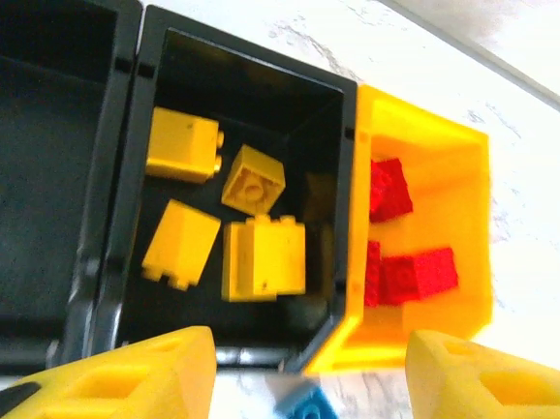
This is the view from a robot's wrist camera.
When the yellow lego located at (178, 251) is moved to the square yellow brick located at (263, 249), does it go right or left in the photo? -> Right.
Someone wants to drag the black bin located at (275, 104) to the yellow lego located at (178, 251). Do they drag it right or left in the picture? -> Left.
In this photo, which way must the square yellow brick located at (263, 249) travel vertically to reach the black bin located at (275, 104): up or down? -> Up.
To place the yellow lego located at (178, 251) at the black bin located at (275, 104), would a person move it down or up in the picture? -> Up.
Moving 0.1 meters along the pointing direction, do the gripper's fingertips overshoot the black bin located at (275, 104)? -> No.
